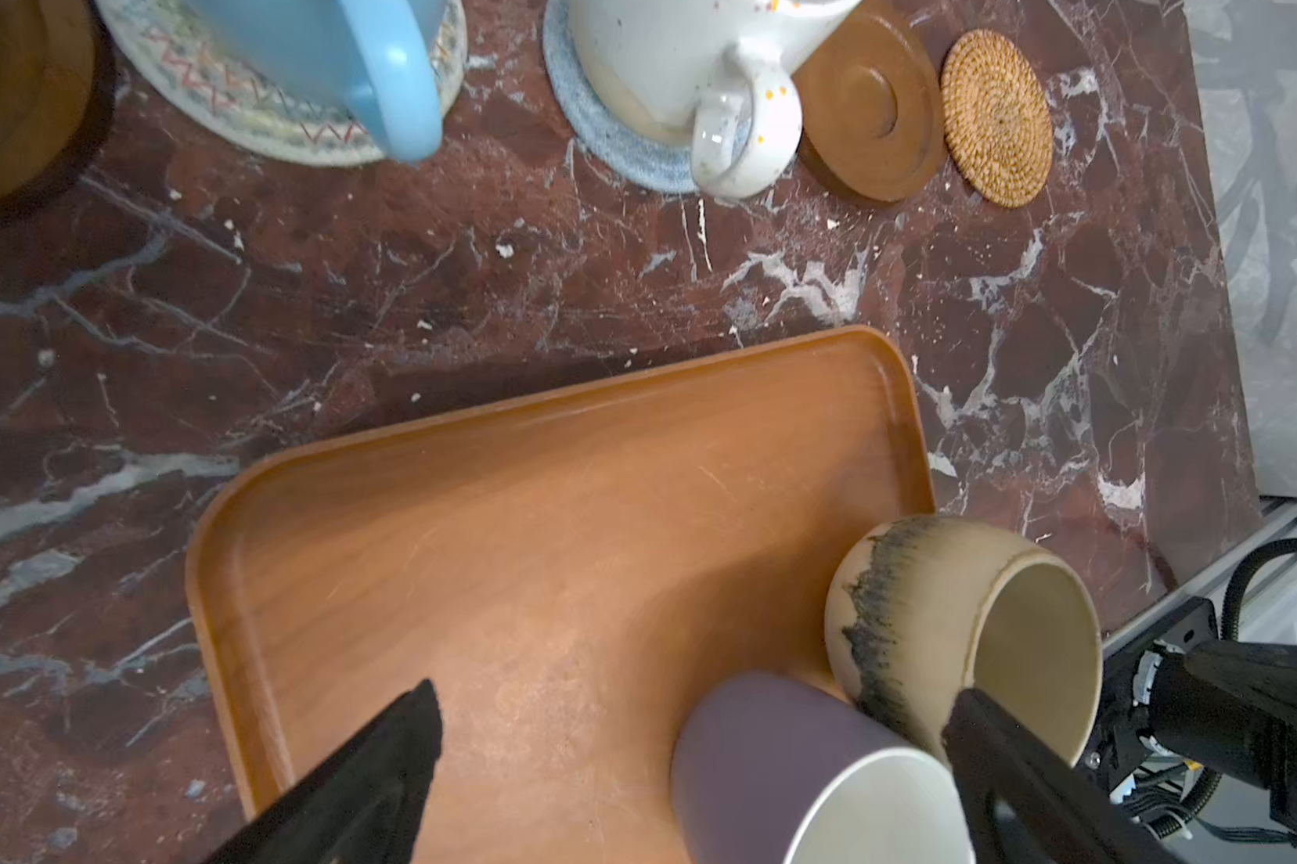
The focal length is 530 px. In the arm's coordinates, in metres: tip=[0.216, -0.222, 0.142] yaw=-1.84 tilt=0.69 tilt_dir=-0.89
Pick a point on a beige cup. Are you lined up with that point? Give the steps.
Beige cup: at (957, 606)
Where the gripper would land, going straight down: (545, 582)
Offset right in the picture ≈ 0.131 m
Offset up in the picture ≈ -0.005 m
Picture right, in the arm's axes = (cos(yaw), sin(yaw)) = (cos(-1.84), sin(-1.84)) = (-0.266, -0.964)
Picture up, in the arm's axes = (-sin(yaw), cos(yaw)) = (0.964, -0.266)
Move = offset right · picture right + offset up · picture up = 0.131 · (-0.266, -0.964) + (-0.005) · (0.964, -0.266) = (-0.040, -0.125) m
Target = tip + move = (0.216, -0.222) + (-0.040, -0.125) = (0.176, -0.347) m
Length of the move = √((-0.040)² + (-0.125)²) = 0.131 m
Lined up (within 0.02 m)? 0.131 ≥ 0.02, so no
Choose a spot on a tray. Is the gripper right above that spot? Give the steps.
Tray: at (577, 550)
Where the gripper would land, going straight down: (545, 582)
Offset right in the picture ≈ 0.013 m
Offset up in the picture ≈ 0.011 m
Picture right, in the arm's axes = (cos(yaw), sin(yaw)) = (cos(-1.84), sin(-1.84)) = (-0.266, -0.964)
Picture up, in the arm's axes = (-sin(yaw), cos(yaw)) = (0.964, -0.266)
Move = offset right · picture right + offset up · picture up = 0.013 · (-0.266, -0.964) + 0.011 · (0.964, -0.266) = (0.007, -0.015) m
Target = tip + move = (0.216, -0.222) + (0.007, -0.015) = (0.223, -0.237) m
Length of the move = √(0.007² + (-0.015)²) = 0.017 m
Lined up (within 0.02 m)? 0.017 < 0.02, so yes
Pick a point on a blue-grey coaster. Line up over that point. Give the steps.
Blue-grey coaster: at (655, 165)
Where the gripper would land, going straight down: (545, 582)
Offset right in the picture ≈ 0.045 m
Offset up in the picture ≈ 0.169 m
Picture right, in the arm's axes = (cos(yaw), sin(yaw)) = (cos(-1.84), sin(-1.84)) = (-0.266, -0.964)
Picture up, in the arm's axes = (-sin(yaw), cos(yaw)) = (0.964, -0.266)
Move = offset right · picture right + offset up · picture up = 0.045 · (-0.266, -0.964) + 0.169 · (0.964, -0.266) = (0.151, -0.088) m
Target = tip + move = (0.216, -0.222) + (0.151, -0.088) = (0.367, -0.310) m
Length of the move = √(0.151² + (-0.088)²) = 0.175 m
Lined up to begin with (within 0.02 m)? 0.175 ≥ 0.02, so no
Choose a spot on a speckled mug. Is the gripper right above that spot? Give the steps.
Speckled mug: at (691, 28)
Where the gripper would land, going straight down: (545, 582)
Offset right in the picture ≈ 0.026 m
Offset up in the picture ≈ 0.168 m
Picture right, in the arm's axes = (cos(yaw), sin(yaw)) = (cos(-1.84), sin(-1.84)) = (-0.266, -0.964)
Picture up, in the arm's axes = (-sin(yaw), cos(yaw)) = (0.964, -0.266)
Move = offset right · picture right + offset up · picture up = 0.026 · (-0.266, -0.964) + 0.168 · (0.964, -0.266) = (0.155, -0.070) m
Target = tip + move = (0.216, -0.222) + (0.155, -0.070) = (0.371, -0.292) m
Length of the move = √(0.155² + (-0.070)²) = 0.170 m
Lined up (within 0.02 m)? 0.170 ≥ 0.02, so no
